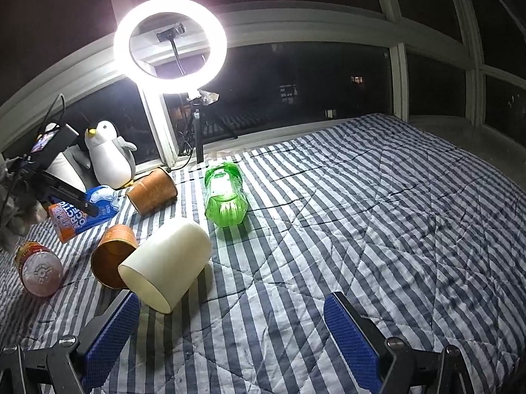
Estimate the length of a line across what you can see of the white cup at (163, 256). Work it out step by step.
Physical size ≈ 6.9 cm
Opposite edges: (145, 240), (192, 282)
Size in pixels = √((192 − 145)² + (282 − 240)²) = 63 px
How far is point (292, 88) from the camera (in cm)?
64.8
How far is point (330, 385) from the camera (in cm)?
14.9
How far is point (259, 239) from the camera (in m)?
0.32
